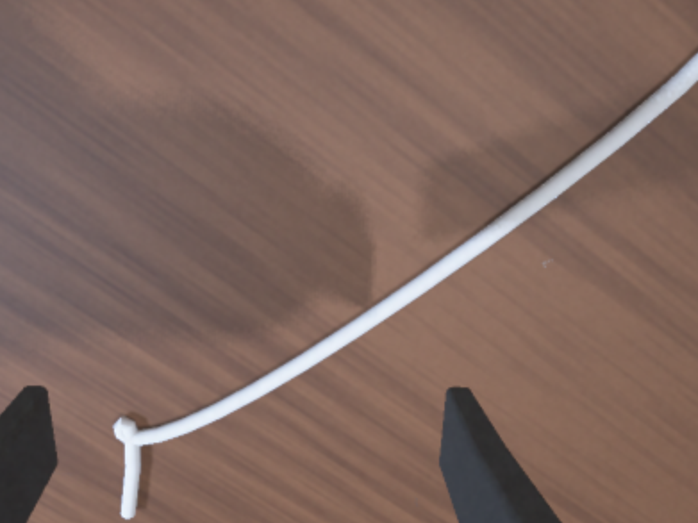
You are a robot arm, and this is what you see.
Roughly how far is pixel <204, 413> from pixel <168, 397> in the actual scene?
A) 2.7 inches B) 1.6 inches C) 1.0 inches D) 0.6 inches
D
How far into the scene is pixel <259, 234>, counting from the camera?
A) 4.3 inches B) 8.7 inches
B
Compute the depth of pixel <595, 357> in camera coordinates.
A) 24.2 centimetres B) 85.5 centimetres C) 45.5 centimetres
A
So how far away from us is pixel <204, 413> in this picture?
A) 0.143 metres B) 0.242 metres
B
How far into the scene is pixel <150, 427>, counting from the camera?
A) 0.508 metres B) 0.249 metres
B
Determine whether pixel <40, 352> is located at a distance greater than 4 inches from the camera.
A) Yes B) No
A
